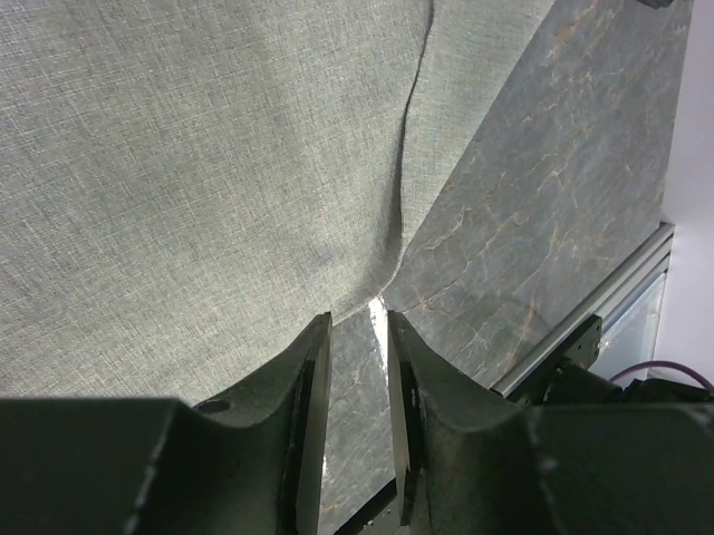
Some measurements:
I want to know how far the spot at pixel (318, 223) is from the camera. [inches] 9.1 in
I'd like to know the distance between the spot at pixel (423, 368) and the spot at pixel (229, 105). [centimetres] 14.5 cm
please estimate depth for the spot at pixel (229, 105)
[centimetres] 18.5 cm
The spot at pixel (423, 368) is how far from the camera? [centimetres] 9.7 cm
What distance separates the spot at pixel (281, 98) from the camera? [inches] 7.8 in
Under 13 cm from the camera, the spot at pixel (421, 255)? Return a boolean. false
